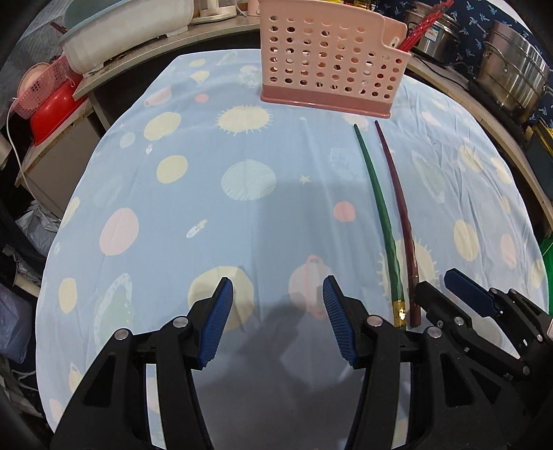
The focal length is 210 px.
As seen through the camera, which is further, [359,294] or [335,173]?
[335,173]

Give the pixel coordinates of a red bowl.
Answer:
(55,114)

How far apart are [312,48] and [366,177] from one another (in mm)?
162

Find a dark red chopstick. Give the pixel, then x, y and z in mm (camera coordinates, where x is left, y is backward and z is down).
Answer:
[402, 206], at (-117, -173, -17)

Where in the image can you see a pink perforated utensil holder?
[328, 58]

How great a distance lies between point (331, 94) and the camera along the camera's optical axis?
0.230 meters

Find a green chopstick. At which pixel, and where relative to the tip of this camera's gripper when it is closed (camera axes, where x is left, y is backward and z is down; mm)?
(381, 204), offset (-92, -42, -53)

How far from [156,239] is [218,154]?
0.336ft

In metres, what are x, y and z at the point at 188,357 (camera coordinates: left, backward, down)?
(0.033, -0.062, 0.048)

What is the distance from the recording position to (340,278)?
14.4 centimetres

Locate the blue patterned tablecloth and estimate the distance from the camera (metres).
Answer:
(207,193), 0.178 metres

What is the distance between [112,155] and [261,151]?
0.644ft

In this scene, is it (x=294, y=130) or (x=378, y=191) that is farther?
(x=294, y=130)

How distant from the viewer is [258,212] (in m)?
0.170

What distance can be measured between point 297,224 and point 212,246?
0.067m

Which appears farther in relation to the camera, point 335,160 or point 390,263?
point 335,160

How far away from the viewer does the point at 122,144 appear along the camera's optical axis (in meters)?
0.210

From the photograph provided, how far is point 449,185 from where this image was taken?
0.192 meters

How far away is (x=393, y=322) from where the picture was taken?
126 millimetres

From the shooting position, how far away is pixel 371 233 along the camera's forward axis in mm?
162

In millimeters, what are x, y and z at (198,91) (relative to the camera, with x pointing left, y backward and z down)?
(120, -264, -205)

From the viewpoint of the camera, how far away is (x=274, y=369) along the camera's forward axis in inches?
4.44
